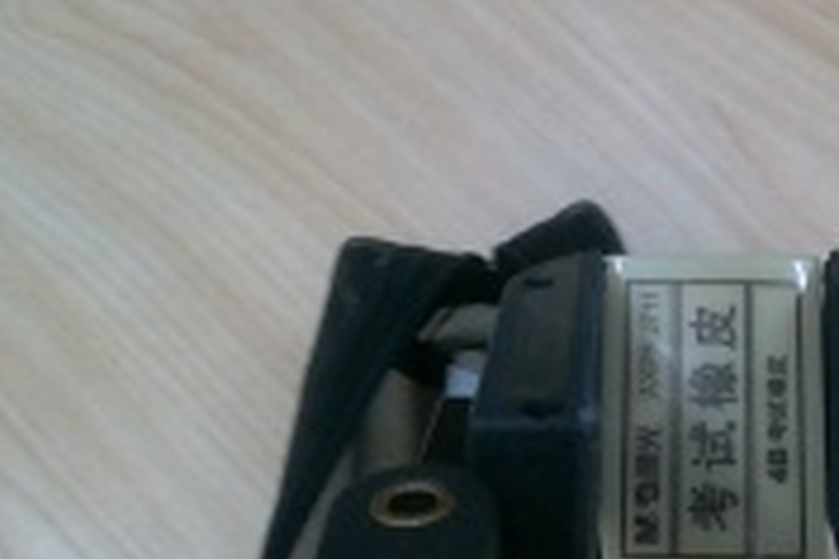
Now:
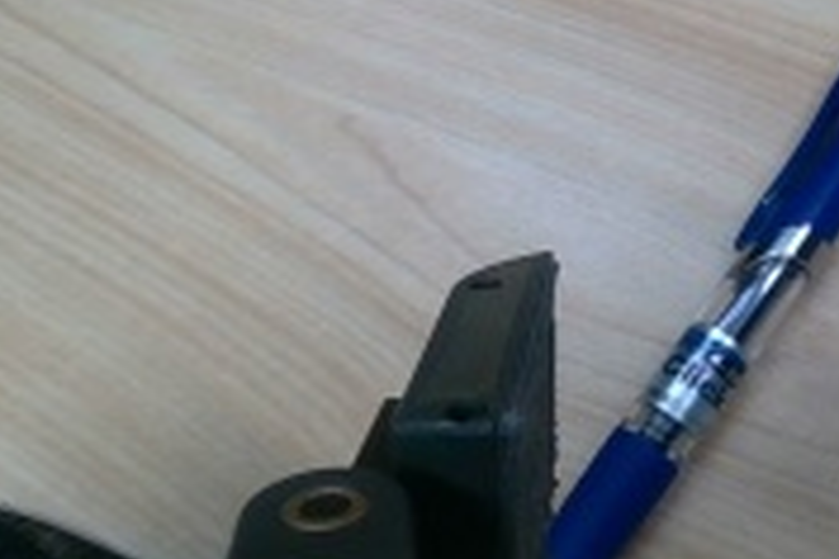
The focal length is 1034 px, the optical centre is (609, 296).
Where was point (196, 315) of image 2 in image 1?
[609, 183]
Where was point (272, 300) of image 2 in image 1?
[655, 188]
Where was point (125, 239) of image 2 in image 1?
[573, 131]
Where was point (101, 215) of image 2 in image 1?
[560, 114]
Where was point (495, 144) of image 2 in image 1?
[800, 143]
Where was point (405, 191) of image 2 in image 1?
[743, 153]
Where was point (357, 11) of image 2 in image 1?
[733, 46]
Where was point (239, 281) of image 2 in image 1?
[637, 173]
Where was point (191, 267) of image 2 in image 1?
[610, 158]
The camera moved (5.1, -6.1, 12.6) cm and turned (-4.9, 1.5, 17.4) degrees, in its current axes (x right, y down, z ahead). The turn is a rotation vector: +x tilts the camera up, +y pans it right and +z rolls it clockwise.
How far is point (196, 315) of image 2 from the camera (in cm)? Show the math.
In image 1: (609, 183)
Lens distortion: small
Without the rotation = (609, 183) rotated by (4.9, -1.5, -17.4) degrees = (534, 103)
Disparity in x = 534 - 196 = 338 px
Pixels from centre = 534 - 609 = -75 px
Depth = (focal length * move right - pixels from centre * move ahead) / disparity = (1034 * 5.1 - (-75) * 12.6) / 338 = (5273.4 - (-945)) / 338 = 6218.4 / 338 = 18.4 cm
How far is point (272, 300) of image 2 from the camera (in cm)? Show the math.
In image 1: (655, 188)
Lens distortion: small
Without the rotation = (655, 188) rotated by (4.9, -1.5, -17.4) degrees = (580, 94)
Disparity in x = 580 - 272 = 308 px
Pixels from centre = 580 - 609 = -29 px
Depth = (focal length * move right - pixels from centre * move ahead) / disparity = (1034 * 5.1 - (-29) * 12.6) / 308 = (5273.4 - (-365.4)) / 308 = 5638.8 / 308 = 18.3 cm
